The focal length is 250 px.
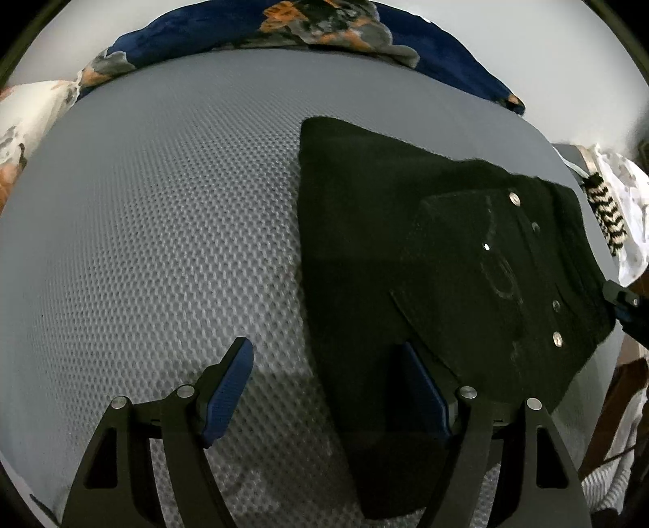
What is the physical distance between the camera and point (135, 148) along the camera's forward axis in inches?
6.48

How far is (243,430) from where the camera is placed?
0.106 metres

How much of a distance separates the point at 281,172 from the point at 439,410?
0.173 meters

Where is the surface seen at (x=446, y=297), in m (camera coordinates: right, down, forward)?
(0.065, 0.012, 0.122)

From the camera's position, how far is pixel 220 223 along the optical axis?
0.485ft

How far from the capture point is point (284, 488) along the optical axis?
0.096 m

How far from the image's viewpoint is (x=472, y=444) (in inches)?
1.91

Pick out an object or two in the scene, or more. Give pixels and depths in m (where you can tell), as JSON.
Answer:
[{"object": "metal studs", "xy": [515, 198], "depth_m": 0.146}, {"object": "navy floral blanket", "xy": [324, 24]}, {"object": "black pants", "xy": [405, 252], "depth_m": 0.129}, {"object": "grey mesh mattress", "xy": [162, 227]}]

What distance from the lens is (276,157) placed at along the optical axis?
0.177 metres

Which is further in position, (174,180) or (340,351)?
(174,180)

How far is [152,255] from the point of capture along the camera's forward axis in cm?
13.2

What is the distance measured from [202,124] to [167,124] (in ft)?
0.144

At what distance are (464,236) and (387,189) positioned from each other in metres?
0.055

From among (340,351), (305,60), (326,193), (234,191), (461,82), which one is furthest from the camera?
(461,82)

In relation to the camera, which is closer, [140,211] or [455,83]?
[140,211]

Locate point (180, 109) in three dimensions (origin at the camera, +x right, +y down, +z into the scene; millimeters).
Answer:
(-156, -179, 193)

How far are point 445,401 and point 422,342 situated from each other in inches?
1.89

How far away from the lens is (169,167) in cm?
16.1
